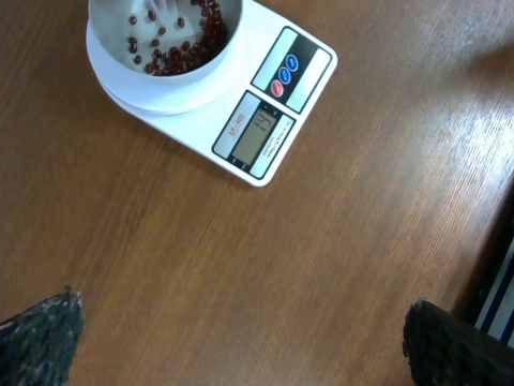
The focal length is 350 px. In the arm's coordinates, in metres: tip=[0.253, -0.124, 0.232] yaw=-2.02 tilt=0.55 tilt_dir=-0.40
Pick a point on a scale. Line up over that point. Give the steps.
Scale: at (232, 116)
Where the gripper would land: (255, 250)
Gap right in the image ~ -0.022 m
Gap up in the image ~ 0.126 m
Image right, in the arm's axes = (cos(yaw), sin(yaw)) = (cos(-2.02), sin(-2.02)) = (-0.434, -0.901)
Image up, in the arm's axes = (-sin(yaw), cos(yaw)) = (0.901, -0.434)
Move = gap right * image right + gap up * image up = -0.022 * (-0.434, -0.901) + 0.126 * (0.901, -0.434) = (0.123, -0.035) m
Target = tip + move = (0.253, -0.124) + (0.123, -0.035) = (0.376, -0.159) m
Distance to move = sqrt(0.123**2 + (-0.035)**2) = 0.128 m
Lined up to begin with (within 0.02 m)? 0.128 >= 0.02, so no
